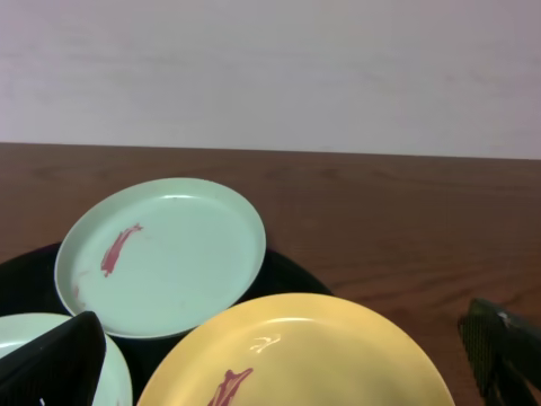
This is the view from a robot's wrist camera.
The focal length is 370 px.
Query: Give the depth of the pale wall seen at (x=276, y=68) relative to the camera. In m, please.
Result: 0.553
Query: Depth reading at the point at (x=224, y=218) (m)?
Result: 0.368
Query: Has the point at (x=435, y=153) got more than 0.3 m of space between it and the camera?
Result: yes
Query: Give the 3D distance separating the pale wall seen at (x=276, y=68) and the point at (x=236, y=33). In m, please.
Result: 0.077
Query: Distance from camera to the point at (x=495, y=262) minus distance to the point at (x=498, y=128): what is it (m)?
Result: -0.221
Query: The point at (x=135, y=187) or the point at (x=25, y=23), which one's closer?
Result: point at (x=135, y=187)
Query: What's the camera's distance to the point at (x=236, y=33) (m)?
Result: 0.526
